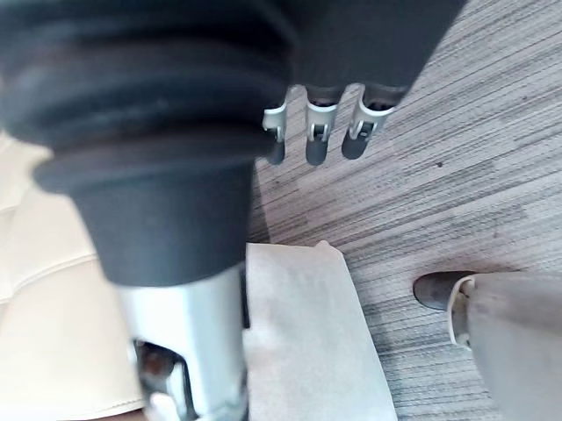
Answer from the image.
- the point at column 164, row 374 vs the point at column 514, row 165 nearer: The point at column 164, row 374
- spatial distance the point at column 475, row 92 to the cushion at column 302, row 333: 574 mm
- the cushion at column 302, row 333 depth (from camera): 327 mm
